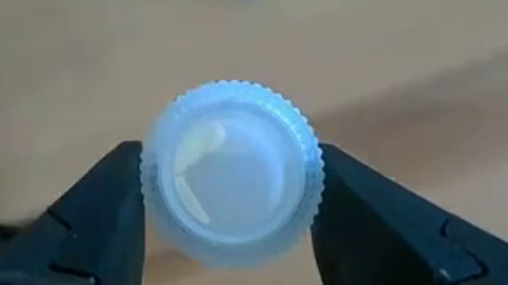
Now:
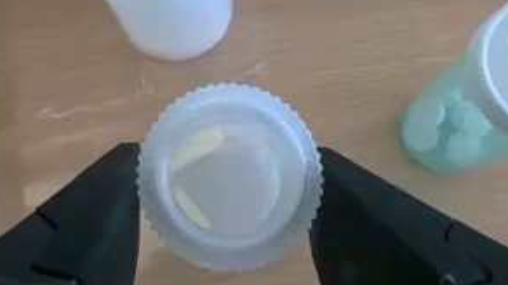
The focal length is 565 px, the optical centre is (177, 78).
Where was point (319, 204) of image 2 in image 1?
on the gripper
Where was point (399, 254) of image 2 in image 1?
on the gripper
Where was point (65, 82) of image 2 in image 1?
out of view
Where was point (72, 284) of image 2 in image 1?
on the gripper
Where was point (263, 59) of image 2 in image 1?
out of view
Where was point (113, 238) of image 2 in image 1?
on the gripper
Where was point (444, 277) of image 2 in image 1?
on the gripper
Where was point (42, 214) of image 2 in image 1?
on the gripper
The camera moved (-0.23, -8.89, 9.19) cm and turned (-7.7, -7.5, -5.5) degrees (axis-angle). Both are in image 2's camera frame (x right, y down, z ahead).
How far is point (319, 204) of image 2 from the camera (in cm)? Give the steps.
In image 1: it moves with the camera, so can't triangulate
Estimated depth ≈ 9.3 cm
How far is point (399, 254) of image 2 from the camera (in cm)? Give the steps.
In image 1: it moves with the camera, so can't triangulate
Estimated depth ≈ 6.6 cm
